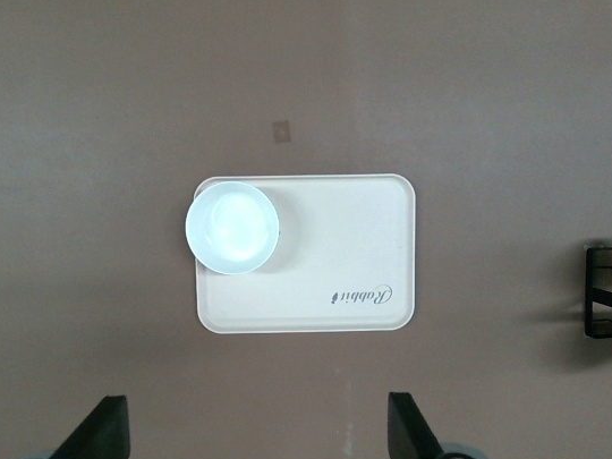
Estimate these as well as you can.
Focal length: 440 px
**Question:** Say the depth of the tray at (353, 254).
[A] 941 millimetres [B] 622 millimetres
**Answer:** B

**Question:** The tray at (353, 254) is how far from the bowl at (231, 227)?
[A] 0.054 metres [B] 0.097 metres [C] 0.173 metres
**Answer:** C

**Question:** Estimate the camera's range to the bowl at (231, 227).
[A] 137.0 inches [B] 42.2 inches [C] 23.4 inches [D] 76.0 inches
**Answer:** C

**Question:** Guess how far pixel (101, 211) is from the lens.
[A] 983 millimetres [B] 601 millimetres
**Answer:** B

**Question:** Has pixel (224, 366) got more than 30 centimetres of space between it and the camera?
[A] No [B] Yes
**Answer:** B

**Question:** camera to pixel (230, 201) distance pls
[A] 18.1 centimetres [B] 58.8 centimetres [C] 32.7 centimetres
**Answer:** B

